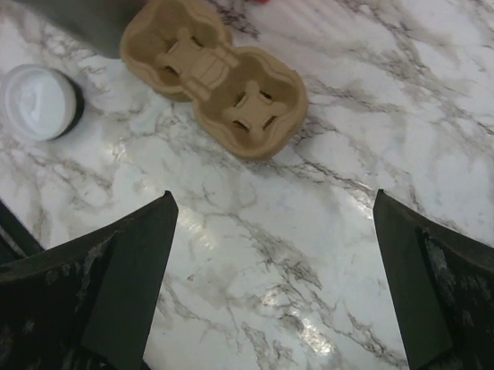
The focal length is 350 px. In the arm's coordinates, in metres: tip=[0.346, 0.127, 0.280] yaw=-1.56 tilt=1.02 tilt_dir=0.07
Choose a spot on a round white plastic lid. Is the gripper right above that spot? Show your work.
Round white plastic lid: pixel (38, 104)
Where the gripper would land: (306, 207)
Gap right in the picture ≈ -0.331 m
Gap up in the picture ≈ 0.132 m
Picture right, in the arm's axes = (cos(yaw), sin(yaw)) = (cos(-1.56), sin(-1.56)) = (0.011, -1.000)
Picture up, in the arm's axes = (-sin(yaw), cos(yaw)) = (1.000, 0.011)
Move = gap right × picture right + gap up × picture up = -0.331 × (0.011, -1.000) + 0.132 × (1.000, 0.011) = (0.128, 0.332) m
Goal = tip + move = (0.346, 0.127) + (0.128, 0.332) = (0.474, 0.459) m
Distance to move = √(0.128² + 0.332²) = 0.356 m
Lined up (within 0.02 m)? 0.356 ≥ 0.02, so no
